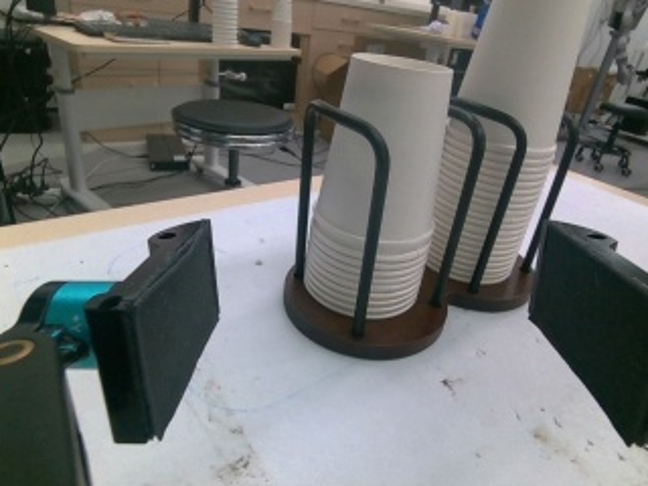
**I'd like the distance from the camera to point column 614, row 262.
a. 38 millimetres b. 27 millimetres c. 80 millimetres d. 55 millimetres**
c

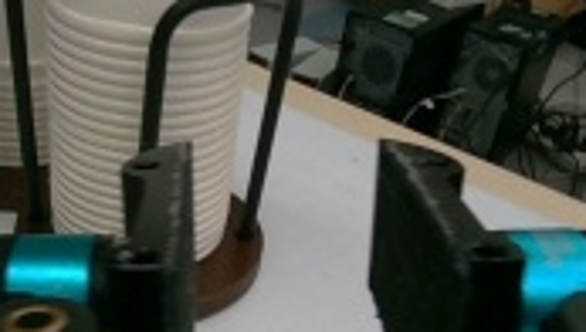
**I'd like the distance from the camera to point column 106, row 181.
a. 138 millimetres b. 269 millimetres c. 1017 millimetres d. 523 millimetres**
b

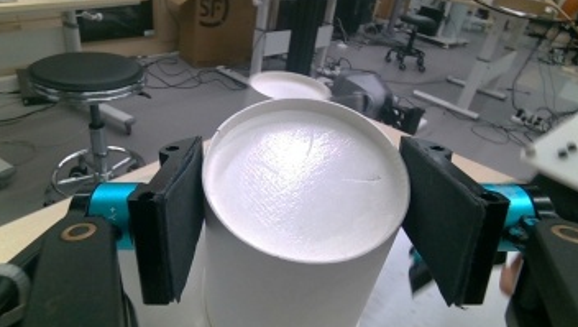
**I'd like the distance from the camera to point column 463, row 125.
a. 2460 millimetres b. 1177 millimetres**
a

